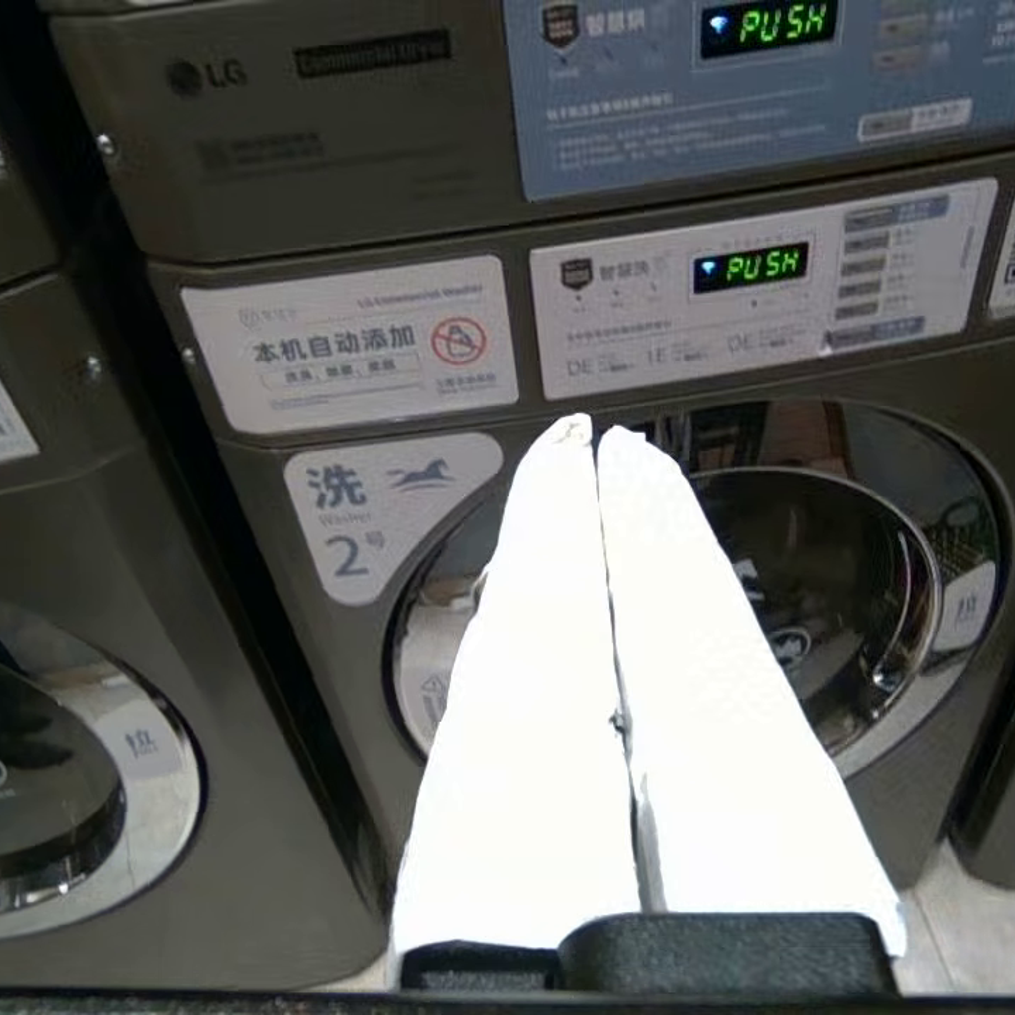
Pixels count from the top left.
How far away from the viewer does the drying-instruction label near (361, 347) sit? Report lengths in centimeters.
About 56.5 cm.
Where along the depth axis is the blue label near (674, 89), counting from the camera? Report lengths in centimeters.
About 47.6 cm.
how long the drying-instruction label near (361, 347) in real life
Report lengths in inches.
About 7.4 in.
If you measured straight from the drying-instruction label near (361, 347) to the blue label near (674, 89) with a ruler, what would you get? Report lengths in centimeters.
About 22.9 cm.
